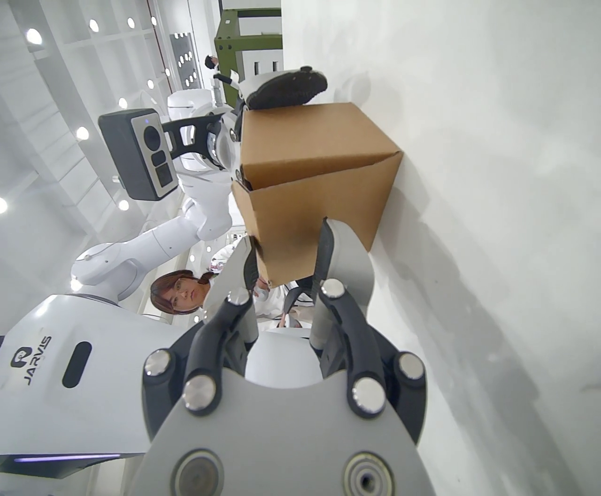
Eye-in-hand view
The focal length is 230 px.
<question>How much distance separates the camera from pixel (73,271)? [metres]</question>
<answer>About 0.480 m from the camera.</answer>
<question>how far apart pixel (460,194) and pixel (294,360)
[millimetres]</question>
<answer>It's about 484 mm.</answer>
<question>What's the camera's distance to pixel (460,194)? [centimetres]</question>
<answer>That's 7.5 cm.</answer>
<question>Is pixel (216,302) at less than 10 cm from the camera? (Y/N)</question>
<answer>Y.</answer>
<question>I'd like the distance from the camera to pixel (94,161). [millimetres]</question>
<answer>That's 4476 mm.</answer>
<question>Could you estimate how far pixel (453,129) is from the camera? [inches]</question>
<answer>Looks like 2.9 in.</answer>
